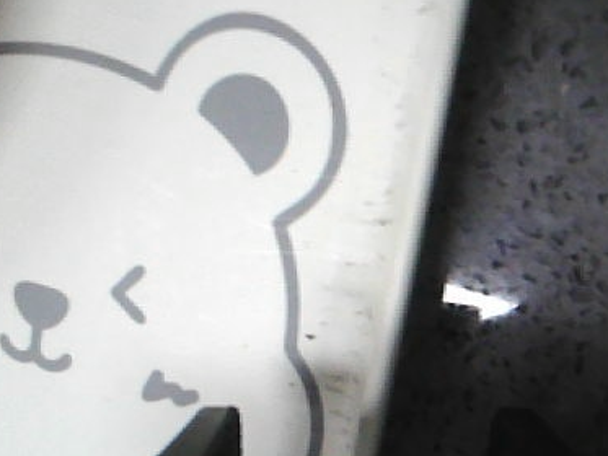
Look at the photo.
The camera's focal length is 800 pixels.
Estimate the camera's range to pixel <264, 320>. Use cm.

13.4 centimetres

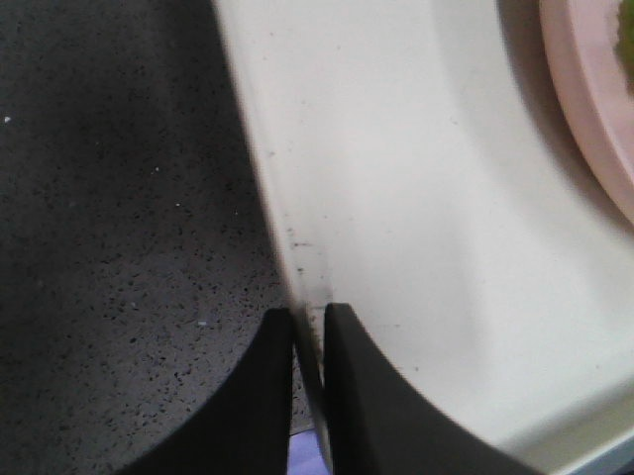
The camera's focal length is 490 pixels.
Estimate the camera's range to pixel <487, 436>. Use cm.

14.3 centimetres

